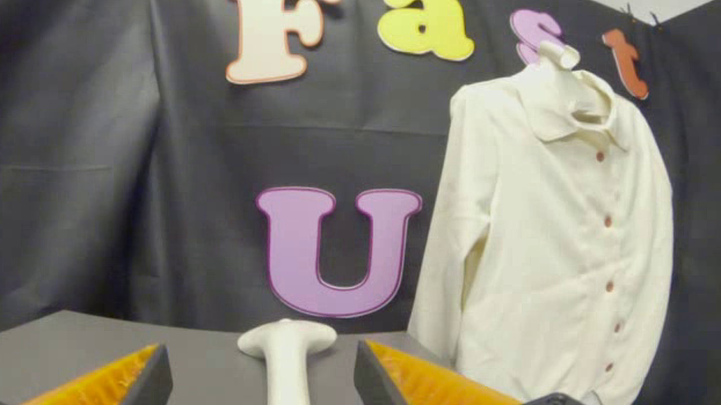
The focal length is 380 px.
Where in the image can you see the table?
(215, 382)

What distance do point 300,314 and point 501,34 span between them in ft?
2.943

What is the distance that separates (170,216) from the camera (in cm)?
64.0

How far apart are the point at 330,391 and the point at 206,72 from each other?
0.705 metres

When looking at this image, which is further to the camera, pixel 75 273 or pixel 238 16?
pixel 238 16

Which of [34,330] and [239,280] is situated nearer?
[34,330]

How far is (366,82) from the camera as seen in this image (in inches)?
29.30

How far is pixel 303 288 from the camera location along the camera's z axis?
72.6 centimetres

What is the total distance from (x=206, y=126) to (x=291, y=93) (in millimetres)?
186

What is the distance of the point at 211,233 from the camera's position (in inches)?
27.48

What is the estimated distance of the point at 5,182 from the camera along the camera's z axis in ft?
1.109

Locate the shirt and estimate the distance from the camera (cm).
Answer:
(552,243), 41.3 cm

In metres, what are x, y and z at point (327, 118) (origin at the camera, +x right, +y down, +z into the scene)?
(-0.061, -0.188, 0.724)

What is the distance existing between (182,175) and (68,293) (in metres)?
0.341

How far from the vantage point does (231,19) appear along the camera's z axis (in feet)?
2.340

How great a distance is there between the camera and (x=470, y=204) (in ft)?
1.322

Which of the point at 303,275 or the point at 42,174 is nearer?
the point at 42,174

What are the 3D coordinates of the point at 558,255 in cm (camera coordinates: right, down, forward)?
(24.3, 7.2, 41.2)

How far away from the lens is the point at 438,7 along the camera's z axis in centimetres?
80.5
